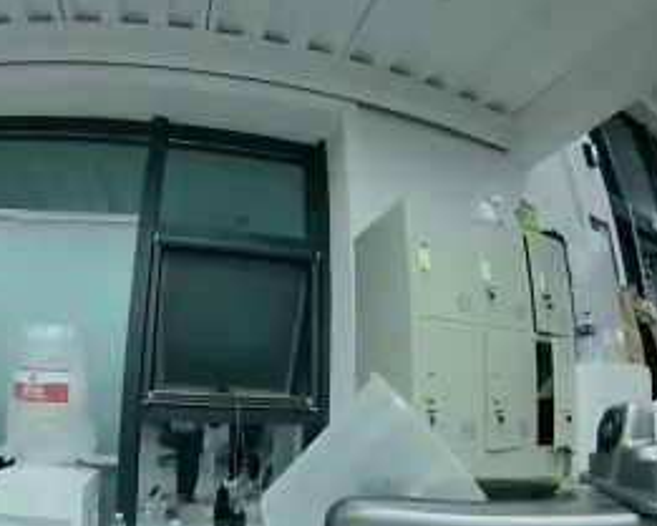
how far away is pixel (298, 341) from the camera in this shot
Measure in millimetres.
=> 2050 mm.
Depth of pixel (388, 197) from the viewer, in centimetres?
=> 200.6 cm.
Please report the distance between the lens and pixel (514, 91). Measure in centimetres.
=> 238.1 cm.
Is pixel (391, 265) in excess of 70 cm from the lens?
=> Yep.
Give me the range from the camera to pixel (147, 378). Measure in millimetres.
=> 1495 mm.
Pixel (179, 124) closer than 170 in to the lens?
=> Yep.
